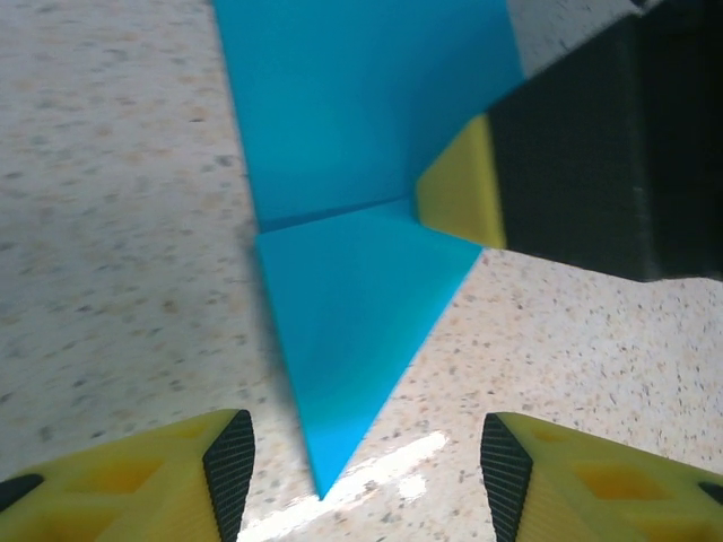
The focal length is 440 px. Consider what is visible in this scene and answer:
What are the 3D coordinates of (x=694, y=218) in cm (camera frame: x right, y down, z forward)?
(7.4, -1.2, 9.7)

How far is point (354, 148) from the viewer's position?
0.564ft

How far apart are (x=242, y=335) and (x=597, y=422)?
0.175 metres

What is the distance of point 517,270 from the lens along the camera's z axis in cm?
20.0

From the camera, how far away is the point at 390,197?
0.177 meters

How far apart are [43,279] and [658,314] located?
28.0 centimetres

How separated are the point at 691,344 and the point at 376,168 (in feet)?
0.704

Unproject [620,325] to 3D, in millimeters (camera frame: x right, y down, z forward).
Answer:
(134, 29, 226)

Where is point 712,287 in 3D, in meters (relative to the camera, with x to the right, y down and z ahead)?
(0.212, 0.010, 0.263)

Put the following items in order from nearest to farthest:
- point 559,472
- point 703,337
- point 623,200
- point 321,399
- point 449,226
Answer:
1. point 559,472
2. point 623,200
3. point 449,226
4. point 321,399
5. point 703,337

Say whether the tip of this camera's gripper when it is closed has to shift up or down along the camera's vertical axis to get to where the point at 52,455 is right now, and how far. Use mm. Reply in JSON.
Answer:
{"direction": "down", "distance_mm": 18}

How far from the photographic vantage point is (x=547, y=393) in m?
0.200

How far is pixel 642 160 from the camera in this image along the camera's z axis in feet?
0.314

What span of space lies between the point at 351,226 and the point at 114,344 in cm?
8.9

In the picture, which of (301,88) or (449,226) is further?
(301,88)

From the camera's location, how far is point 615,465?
0.220 ft

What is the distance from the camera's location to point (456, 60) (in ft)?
0.651

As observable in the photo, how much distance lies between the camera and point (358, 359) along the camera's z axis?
6.40 inches

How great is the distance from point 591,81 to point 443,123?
9.7 cm

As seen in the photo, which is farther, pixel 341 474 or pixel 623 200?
pixel 341 474

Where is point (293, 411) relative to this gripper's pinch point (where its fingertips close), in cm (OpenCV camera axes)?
(-2.5, 1.5, 5.9)

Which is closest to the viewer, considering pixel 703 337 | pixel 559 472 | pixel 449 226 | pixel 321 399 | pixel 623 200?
pixel 559 472

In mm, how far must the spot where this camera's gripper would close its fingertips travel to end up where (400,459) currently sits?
83

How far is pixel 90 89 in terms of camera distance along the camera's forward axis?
13.6 cm

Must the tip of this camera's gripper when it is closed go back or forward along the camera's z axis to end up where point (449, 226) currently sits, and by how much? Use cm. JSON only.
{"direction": "forward", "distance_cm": 3.7}

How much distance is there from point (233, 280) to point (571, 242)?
4.06 inches

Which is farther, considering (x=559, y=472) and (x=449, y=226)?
(x=449, y=226)
